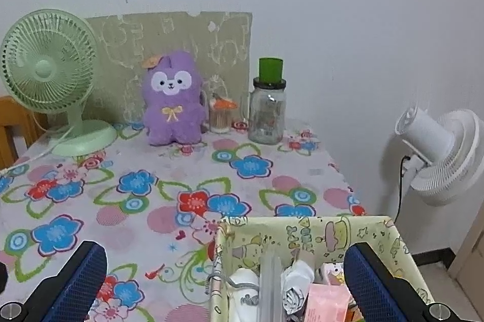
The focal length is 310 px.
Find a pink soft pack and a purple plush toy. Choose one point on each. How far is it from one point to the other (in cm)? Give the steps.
Pink soft pack: pixel (327, 304), depth ≈ 25.6 cm
Purple plush toy: pixel (171, 85), depth ≈ 68.4 cm
Difference across the image ≈ 36.9 cm
Depth difference = 68.4 - 25.6 = 42.8 cm
Distance = √(difference across the image² + depth difference²) = √(36.9² + 42.8²) = 56.5 cm
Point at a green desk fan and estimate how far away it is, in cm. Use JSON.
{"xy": [47, 59], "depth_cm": 50.0}
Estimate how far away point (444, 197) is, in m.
0.664
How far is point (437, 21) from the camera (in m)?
0.704
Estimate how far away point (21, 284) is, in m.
0.332
